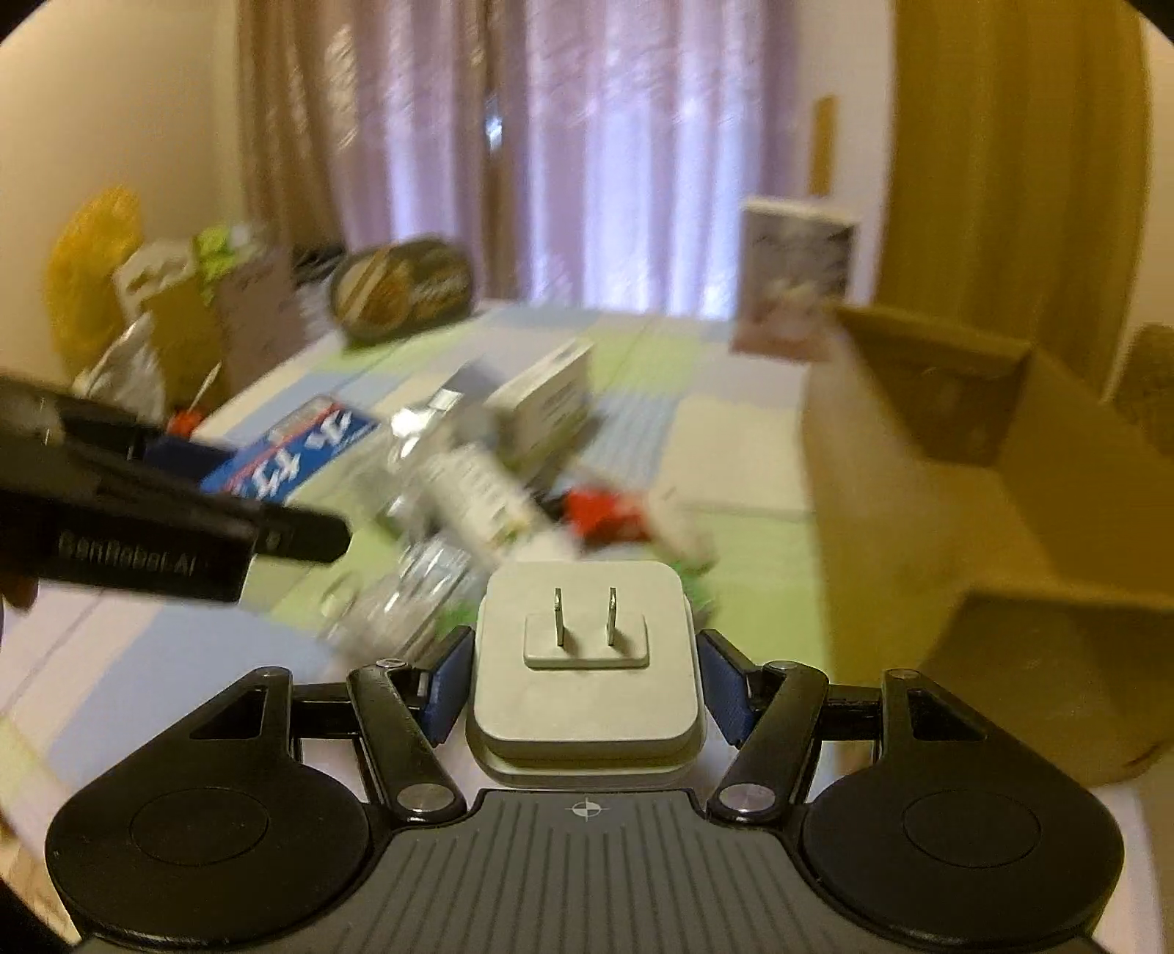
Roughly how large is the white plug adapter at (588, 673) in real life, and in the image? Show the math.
Real span ≈ 4.6 cm
Edge pixels: (474, 676), (697, 672)
Apparent span = √((697 − 474)² + (676 − 672)²) = 223 px
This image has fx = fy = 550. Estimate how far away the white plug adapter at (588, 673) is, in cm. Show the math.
Depth = focal length × real span / apparent span = 550 × 4.6 / 223 = 11.3 cm
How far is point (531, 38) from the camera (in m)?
1.089
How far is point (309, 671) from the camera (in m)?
0.256
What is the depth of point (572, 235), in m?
1.435
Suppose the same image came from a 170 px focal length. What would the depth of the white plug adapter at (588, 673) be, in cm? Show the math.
Depth = focal length × real span / apparent span = 170 × 4.6 / 223 = 3.5 cm
